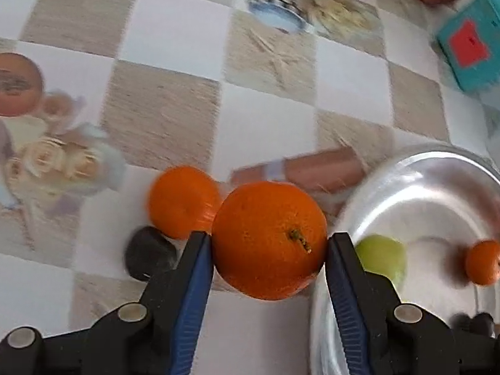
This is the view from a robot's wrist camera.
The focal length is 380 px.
Grasp planning: width of the tangerine at x=270, y=229 (centimetres)? Format: JSON
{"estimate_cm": 3.6}
Which is farther from the spot the photo was taken from, the teal box at x=492, y=42 or the small dark fruit at x=150, y=253? Format: JSON
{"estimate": "teal box"}
